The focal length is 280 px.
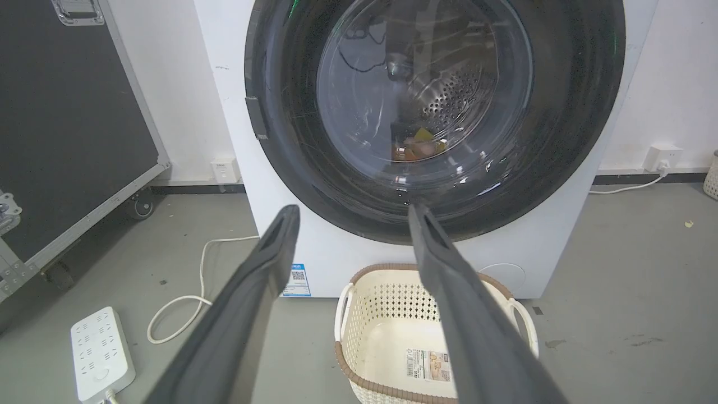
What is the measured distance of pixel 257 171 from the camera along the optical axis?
0.48 meters

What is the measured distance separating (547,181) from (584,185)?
11.4 cm

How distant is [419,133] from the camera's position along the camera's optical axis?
46.4cm

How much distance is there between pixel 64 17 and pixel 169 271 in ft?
2.55

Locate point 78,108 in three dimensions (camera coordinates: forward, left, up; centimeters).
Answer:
(75.1, 80.9, 25.3)

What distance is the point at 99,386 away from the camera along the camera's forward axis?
0.51 m

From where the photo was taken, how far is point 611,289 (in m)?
0.65

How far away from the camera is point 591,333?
1.853 feet

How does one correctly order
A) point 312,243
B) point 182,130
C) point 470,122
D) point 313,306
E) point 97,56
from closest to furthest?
1. point 470,122
2. point 312,243
3. point 313,306
4. point 97,56
5. point 182,130

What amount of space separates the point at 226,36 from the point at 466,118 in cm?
37.8

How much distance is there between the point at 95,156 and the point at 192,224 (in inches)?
14.17

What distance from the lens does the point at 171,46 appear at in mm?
898

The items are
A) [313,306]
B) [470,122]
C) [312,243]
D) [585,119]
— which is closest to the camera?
[585,119]

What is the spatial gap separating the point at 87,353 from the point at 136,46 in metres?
0.94

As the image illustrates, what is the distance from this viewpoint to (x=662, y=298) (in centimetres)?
61.0

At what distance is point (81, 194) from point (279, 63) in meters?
0.82

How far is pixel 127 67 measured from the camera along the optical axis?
3.000ft

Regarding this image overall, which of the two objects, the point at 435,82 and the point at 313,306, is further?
the point at 313,306

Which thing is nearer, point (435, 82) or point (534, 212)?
point (435, 82)

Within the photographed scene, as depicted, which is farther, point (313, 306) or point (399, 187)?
point (313, 306)

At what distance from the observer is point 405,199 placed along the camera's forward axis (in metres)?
0.47

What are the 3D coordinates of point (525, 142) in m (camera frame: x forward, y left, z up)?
(0.396, -0.244, 0.077)

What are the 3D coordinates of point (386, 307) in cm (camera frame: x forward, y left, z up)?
(60.9, -6.4, -24.9)
